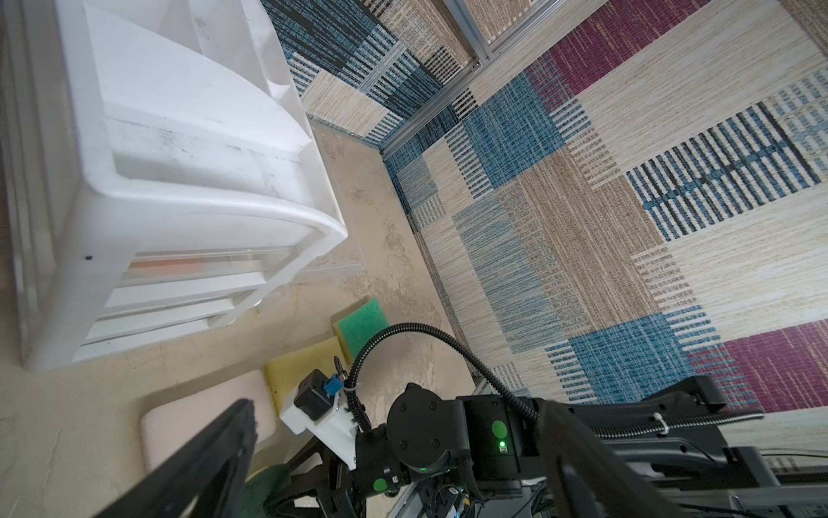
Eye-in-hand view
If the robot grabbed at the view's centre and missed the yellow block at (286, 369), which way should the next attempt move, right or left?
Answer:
left
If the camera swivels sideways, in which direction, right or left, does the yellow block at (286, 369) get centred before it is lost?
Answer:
left
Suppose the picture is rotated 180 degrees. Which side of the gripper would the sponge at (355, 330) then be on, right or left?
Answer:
right
